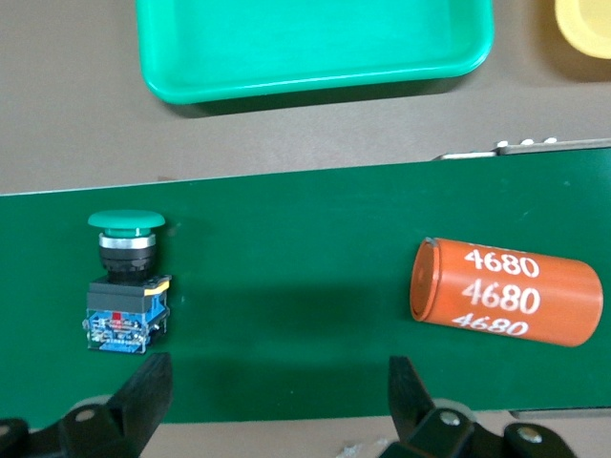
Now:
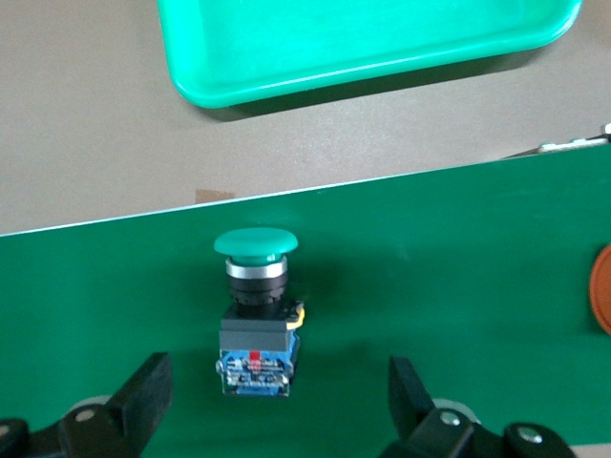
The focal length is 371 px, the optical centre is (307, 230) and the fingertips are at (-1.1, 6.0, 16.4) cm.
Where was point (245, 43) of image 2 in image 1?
[213, 51]
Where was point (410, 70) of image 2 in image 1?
[350, 85]
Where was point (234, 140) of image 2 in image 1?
[196, 135]
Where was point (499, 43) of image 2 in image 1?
[427, 69]
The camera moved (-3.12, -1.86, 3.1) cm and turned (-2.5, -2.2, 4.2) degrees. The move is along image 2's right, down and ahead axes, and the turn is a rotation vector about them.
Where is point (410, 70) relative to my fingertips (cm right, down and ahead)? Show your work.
In image 1: (350, 85)
Lens distortion: small
With the camera's turn undone = (350, 85) rotated by (2.5, 2.2, -4.2) degrees = (354, 62)
Parallax in x = 354 - 410 = -56 px
Pixels from centre = 354 - 307 = 47 px
Depth = (focal length * move right - pixels from centre * move ahead) / parallax = (371 * (-3.12) - 47 * 3.1) / (-56) = (-1157.52 - 145.7) / (-56) = -1303.22 / (-56) = 23.3 cm
Right of the camera = (x - centre x) * depth / focal length = (410 - 307) * 23.3 / 371 = 6.5 cm
Down from the camera = (y - centre y) * depth / focal length = (70 - 230) * 23.3 / 371 = -10.0 cm
Offset = (right, down, depth) - fingertips = (6.5, -10.0, 23.3) - (-1.1, 6.0, 16.4) = (7.6, -16.0, 6.9) cm
Is that point where the fingertips would close? no
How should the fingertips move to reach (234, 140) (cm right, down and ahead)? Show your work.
In image 1: (196, 135)
Lens distortion: small
With the camera's turn undone = (196, 135) rotated by (2.5, 2.2, -4.2) degrees = (203, 127)
Parallax in x = 203 - 234 = -31 px
Pixels from centre = 203 - 307 = -104 px
Depth = (focal length * move right - pixels from centre * move ahead) / parallax = (371 * (-3.12) - (-104) * 3.1) / (-31) = (-1157.52 - (-322.4)) / (-31) = -835.12 / (-31) = 26.9 cm
Right of the camera = (x - centre x) * depth / focal length = (234 - 307) * 26.9 / 371 = -5.3 cm
Down from the camera = (y - centre y) * depth / focal length = (140 - 230) * 26.9 / 371 = -6.5 cm
Offset = (right, down, depth) - fingertips = (-5.3, -6.5, 26.9) - (-1.1, 6.0, 16.4) = (-4.2, -12.5, 10.5) cm
Is that point where the fingertips would close? no
